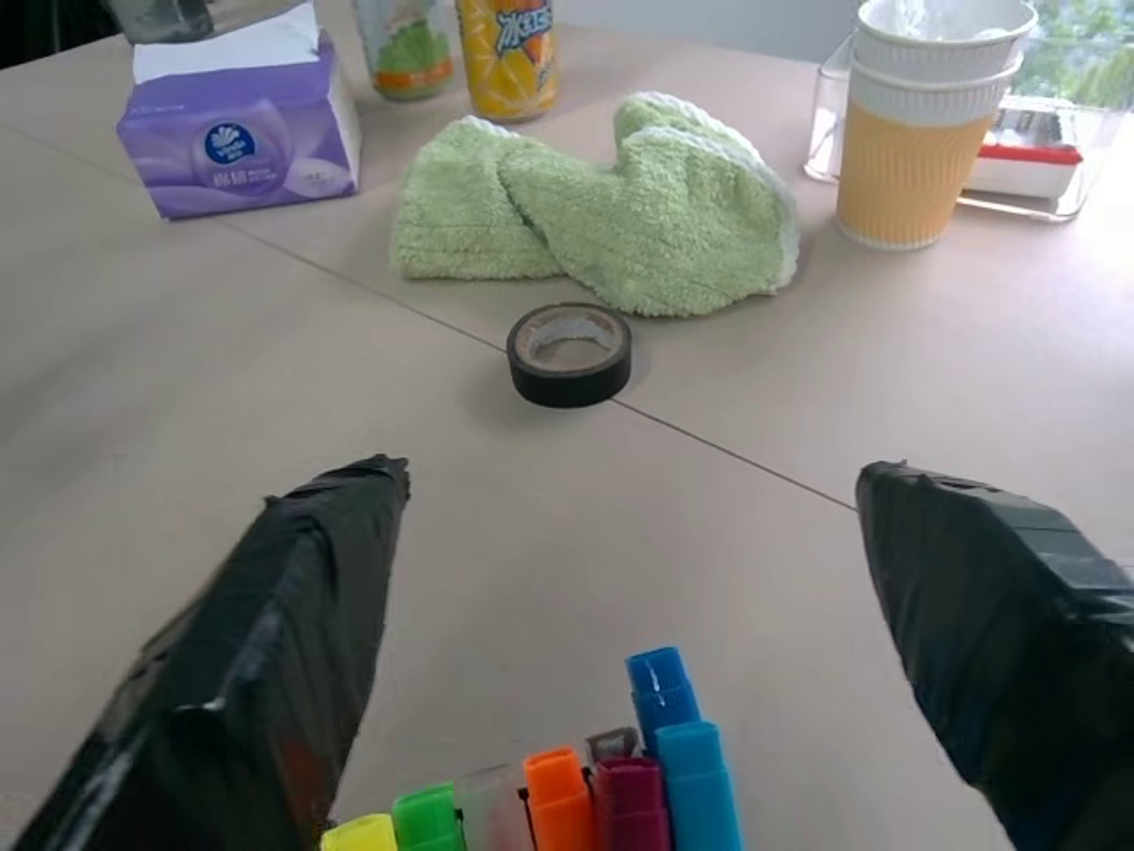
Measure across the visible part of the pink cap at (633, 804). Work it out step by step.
Real size: about 1.2 cm
Endpoints: (596, 808), (663, 802)
Size in the image = sqrt((663 - 596)^2 + (808 - 802)^2) = 67 px
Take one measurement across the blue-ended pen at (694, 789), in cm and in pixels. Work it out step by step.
Real size: about 1.2 cm
Endpoints: (667, 794), (730, 784)
Size in the image = sqrt((730 - 667)^2 + (794 - 784)^2) = 64 px
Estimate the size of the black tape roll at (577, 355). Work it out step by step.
Real size: about 4.9 cm
Endpoints: (509, 355), (629, 355)
Size in the image = 629 - 509 = 120 px
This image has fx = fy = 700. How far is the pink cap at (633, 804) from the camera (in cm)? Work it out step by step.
Depth = focal length * real size / size in the image = 700 * 1.2 / 67 = 12.5 cm
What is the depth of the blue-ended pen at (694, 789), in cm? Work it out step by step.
Depth = focal length * real size / size in the image = 700 * 1.2 / 64 = 13.1 cm
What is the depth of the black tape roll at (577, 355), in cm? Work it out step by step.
Depth = focal length * real size / size in the image = 700 * 4.9 / 120 = 28.6 cm
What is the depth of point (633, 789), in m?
0.13
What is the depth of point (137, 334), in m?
0.34
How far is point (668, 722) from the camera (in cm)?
13.3
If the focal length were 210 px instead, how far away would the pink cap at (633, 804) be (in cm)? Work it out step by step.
Depth = focal length * real size / size in the image = 210 * 1.2 / 67 = 3.8 cm
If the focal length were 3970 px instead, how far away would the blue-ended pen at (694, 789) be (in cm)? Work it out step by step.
Depth = focal length * real size / size in the image = 3970 * 1.2 / 64 = 74.4 cm
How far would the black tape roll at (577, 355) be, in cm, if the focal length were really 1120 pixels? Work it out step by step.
Depth = focal length * real size / size in the image = 1120 * 4.9 / 120 = 45.7 cm
